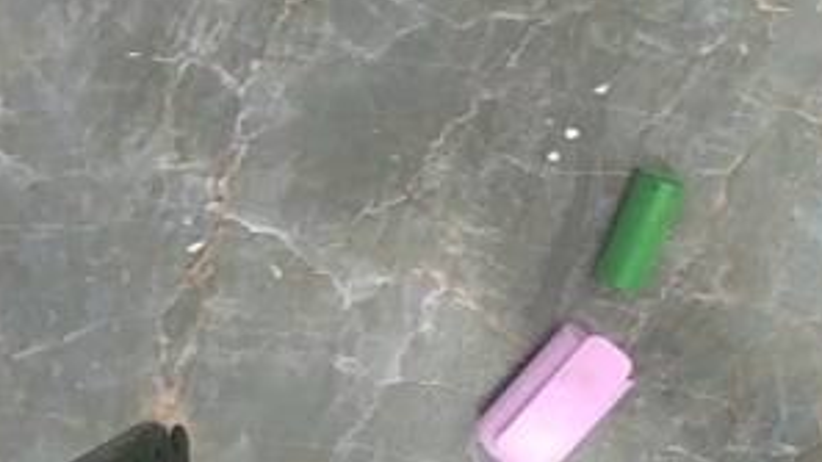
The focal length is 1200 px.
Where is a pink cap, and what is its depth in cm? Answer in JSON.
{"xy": [549, 410], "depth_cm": 30.6}
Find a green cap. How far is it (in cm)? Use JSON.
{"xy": [654, 192], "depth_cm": 29.9}
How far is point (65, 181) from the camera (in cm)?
30.9
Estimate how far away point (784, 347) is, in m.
0.32
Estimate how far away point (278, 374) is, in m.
0.32
